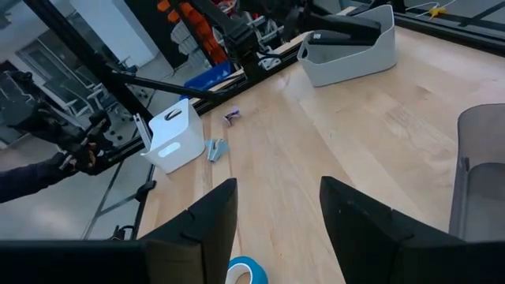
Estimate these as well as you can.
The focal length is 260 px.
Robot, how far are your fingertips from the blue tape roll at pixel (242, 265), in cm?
26.4 cm
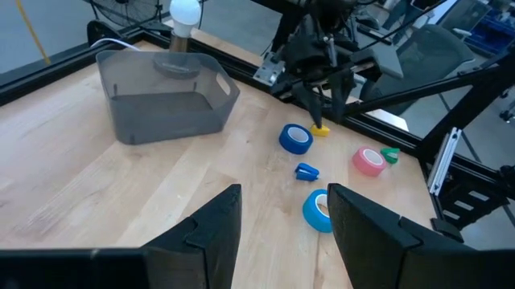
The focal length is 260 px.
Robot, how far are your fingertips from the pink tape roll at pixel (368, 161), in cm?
44.2 cm
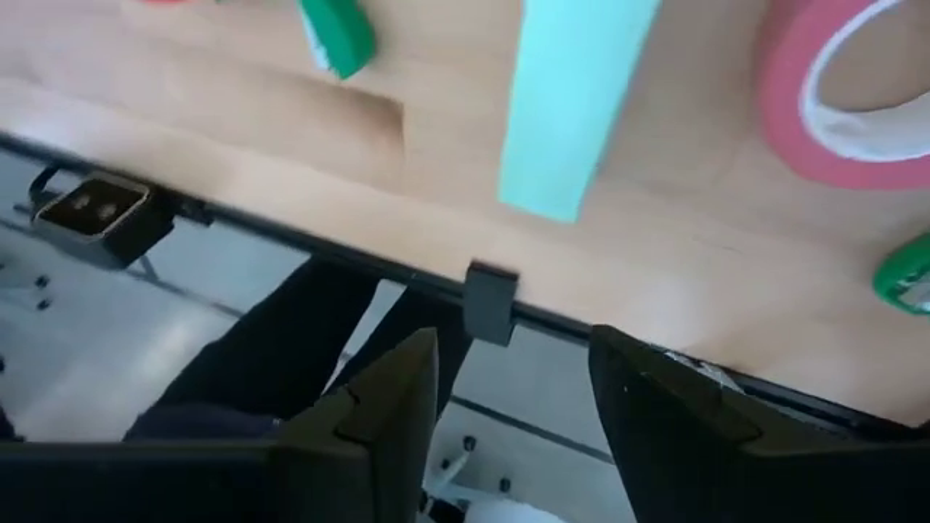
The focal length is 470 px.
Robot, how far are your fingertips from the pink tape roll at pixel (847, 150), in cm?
10.2 cm
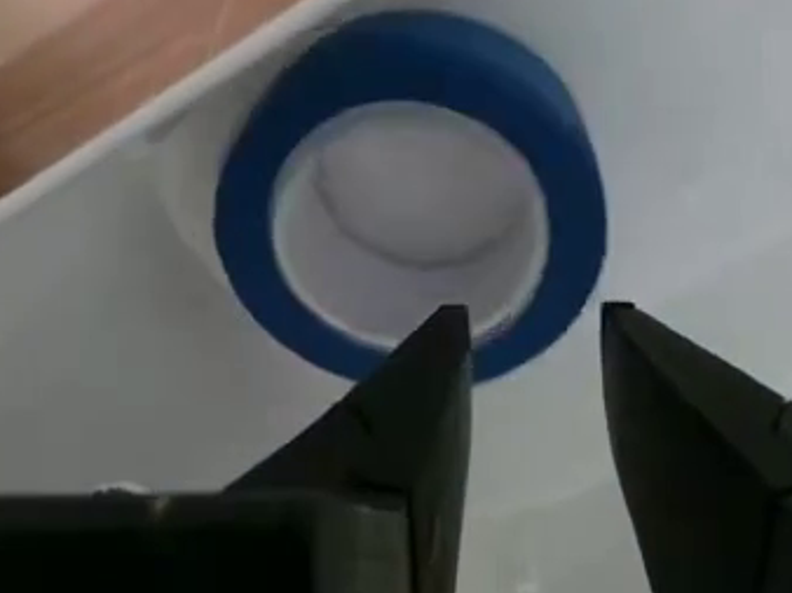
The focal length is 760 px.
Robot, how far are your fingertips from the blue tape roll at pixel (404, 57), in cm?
4.9 cm
